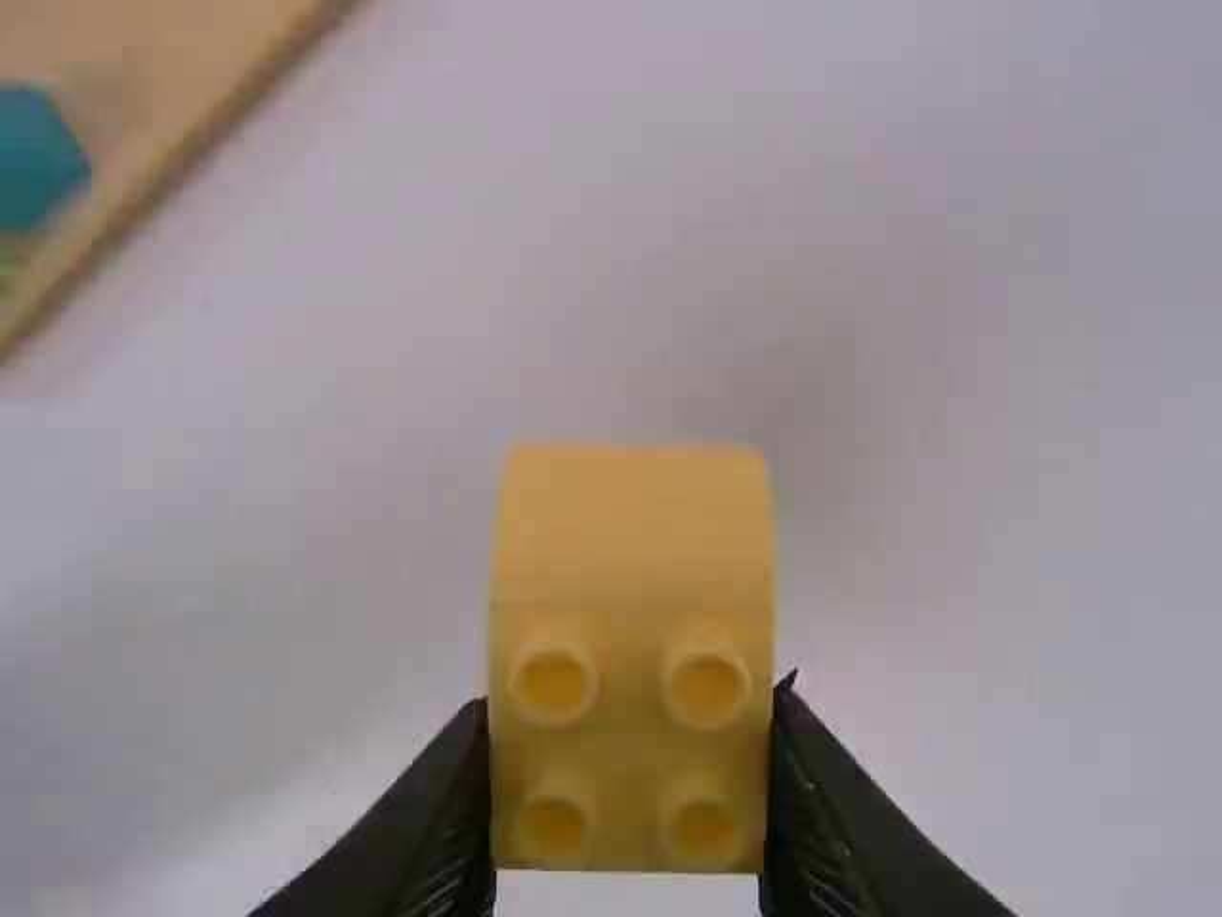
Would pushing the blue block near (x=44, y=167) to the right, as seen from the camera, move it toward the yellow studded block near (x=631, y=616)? yes
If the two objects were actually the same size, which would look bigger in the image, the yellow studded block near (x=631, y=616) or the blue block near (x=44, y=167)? the yellow studded block
